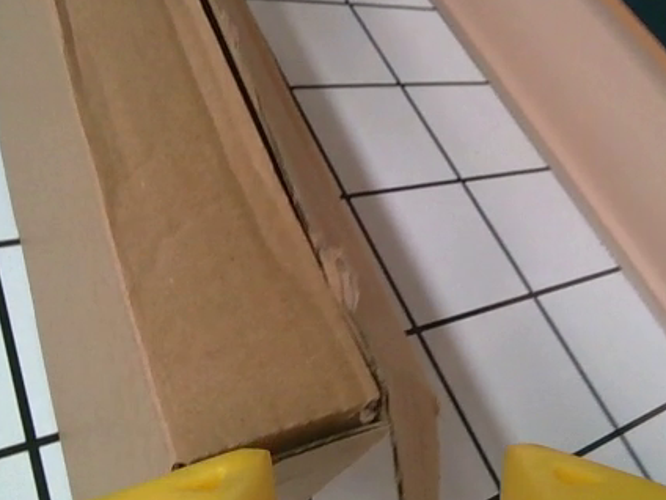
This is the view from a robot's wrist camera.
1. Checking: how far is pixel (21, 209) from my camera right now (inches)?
About 11 in from the camera.
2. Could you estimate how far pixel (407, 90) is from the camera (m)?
0.49 m.
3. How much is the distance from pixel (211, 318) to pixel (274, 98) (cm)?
Straight line: 7 cm.
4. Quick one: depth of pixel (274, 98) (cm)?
The depth is 18 cm.
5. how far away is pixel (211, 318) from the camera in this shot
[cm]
It's about 13 cm away.
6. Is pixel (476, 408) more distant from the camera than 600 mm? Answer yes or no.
No
